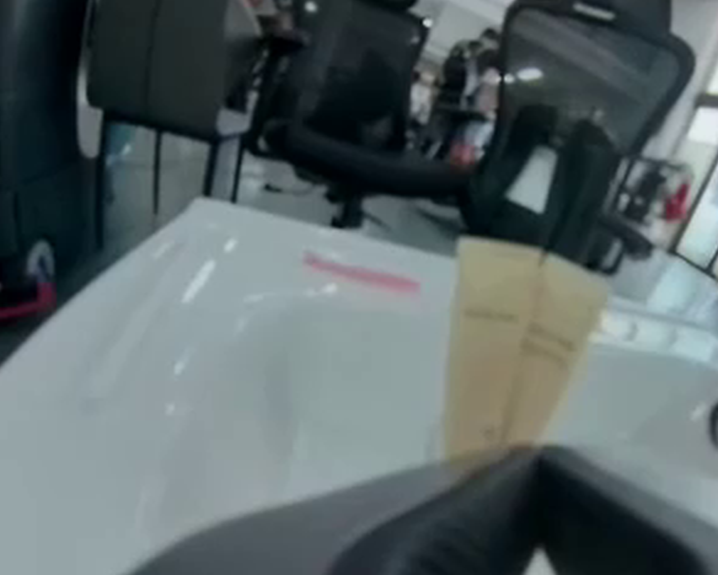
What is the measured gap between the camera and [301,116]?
120.7 centimetres

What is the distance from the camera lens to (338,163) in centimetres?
84.1

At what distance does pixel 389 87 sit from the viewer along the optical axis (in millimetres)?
1246

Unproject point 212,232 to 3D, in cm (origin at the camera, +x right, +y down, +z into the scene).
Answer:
(-12.9, -4.6, 34.4)

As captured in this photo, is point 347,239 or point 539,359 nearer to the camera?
point 539,359

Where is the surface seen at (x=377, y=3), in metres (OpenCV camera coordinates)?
(-0.020, -1.024, 1.199)

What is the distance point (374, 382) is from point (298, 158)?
68.7cm

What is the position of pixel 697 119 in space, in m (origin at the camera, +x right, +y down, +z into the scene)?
(4.644, -2.559, 3.476)

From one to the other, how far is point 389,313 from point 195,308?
0.446 ft

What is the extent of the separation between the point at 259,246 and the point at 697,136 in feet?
19.82

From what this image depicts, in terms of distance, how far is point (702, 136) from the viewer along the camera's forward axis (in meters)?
3.39

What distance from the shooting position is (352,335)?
0.27 m

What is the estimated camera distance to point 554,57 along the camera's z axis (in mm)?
716

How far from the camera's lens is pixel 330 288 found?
0.31m

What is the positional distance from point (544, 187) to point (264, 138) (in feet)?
2.31

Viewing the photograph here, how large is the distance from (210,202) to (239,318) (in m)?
0.17

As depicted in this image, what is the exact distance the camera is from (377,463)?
0.18 m

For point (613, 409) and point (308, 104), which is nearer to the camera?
point (613, 409)

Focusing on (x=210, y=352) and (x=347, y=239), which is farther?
(x=347, y=239)

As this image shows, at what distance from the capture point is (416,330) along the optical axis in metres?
0.28

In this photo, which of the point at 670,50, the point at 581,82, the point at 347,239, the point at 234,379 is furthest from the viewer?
the point at 581,82

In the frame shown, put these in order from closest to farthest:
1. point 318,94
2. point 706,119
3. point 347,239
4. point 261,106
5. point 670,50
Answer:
point 347,239
point 670,50
point 261,106
point 318,94
point 706,119

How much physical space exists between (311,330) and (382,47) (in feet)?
4.25
